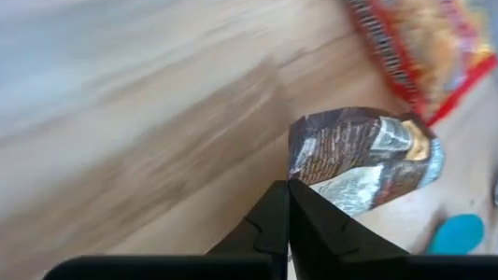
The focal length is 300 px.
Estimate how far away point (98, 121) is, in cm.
11.3
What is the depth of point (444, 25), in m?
0.186
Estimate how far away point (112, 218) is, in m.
0.114
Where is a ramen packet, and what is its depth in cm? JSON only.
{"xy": [417, 8], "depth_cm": 17.7}
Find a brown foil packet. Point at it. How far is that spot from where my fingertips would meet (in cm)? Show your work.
Where the fingertips would meet: pixel (290, 194), depth ~ 11.0 cm
Brown foil packet: pixel (367, 152), depth ~ 13.4 cm
Forward = object depth - fingertip depth = 13.4 - 11.0 = 2.4 cm
Right of the fingertips ~ 3.6 cm
Down from the fingertips ~ -1.4 cm
Straight-line distance = sqrt(forward**2 + right**2 + down**2) = sqrt(2.4**2 + 3.6**2 + (-1.4)**2) = 4.5 cm
